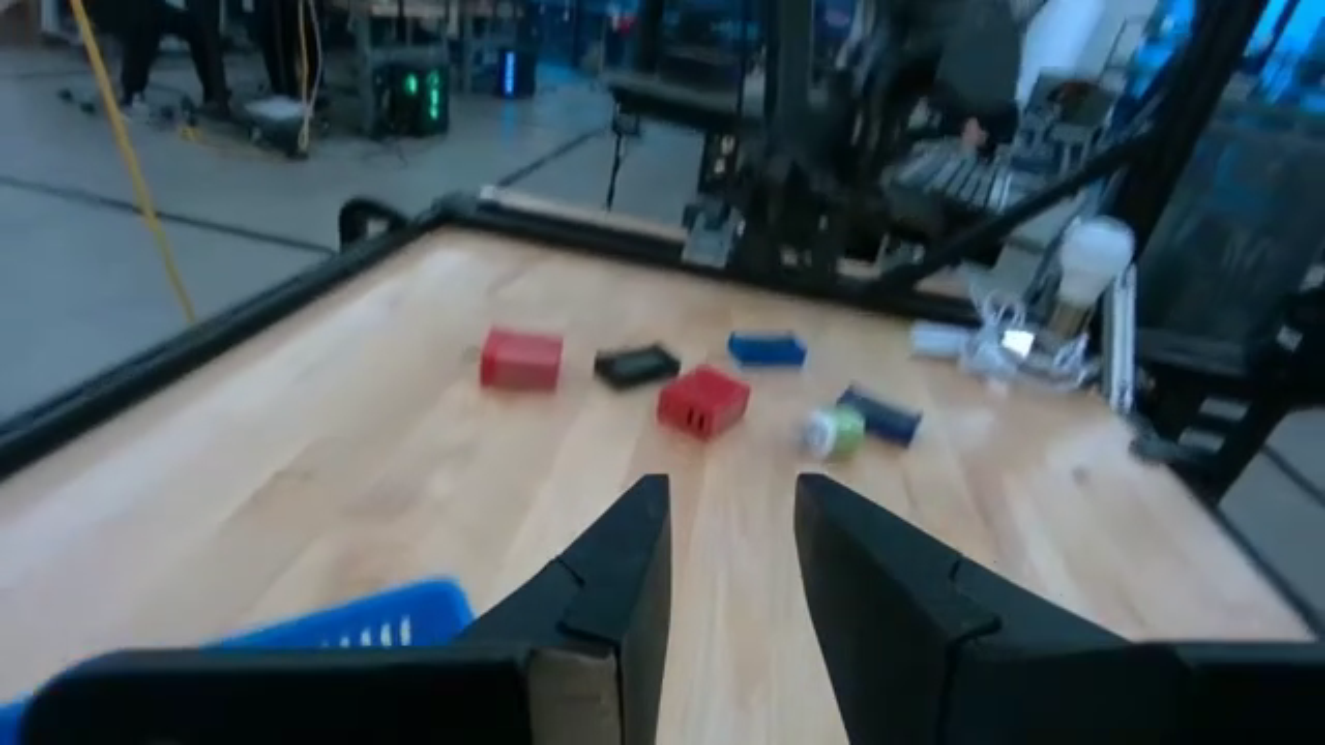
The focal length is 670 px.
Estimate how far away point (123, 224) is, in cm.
268.2
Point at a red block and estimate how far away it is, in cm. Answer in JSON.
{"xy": [707, 396], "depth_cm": 48.0}
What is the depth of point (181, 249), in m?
2.565
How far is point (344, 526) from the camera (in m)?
0.351
